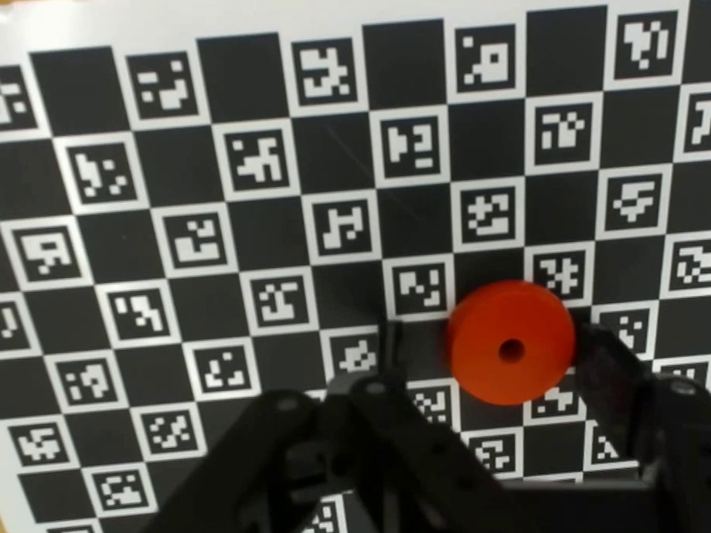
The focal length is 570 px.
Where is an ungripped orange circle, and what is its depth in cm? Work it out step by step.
Position in the image: (511, 325)
Endpoints: (447, 342), (574, 342)
Span in the image = 574 - 447 = 127 px
Physical span ≈ 3.6 cm
Distance = focal length * physical span / span in the image = 570 * 3.6 / 127 = 16.2 cm
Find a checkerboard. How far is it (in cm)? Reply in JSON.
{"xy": [275, 229], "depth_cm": 15.4}
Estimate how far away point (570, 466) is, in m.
0.186
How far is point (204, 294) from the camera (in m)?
0.159
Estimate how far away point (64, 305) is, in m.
0.158
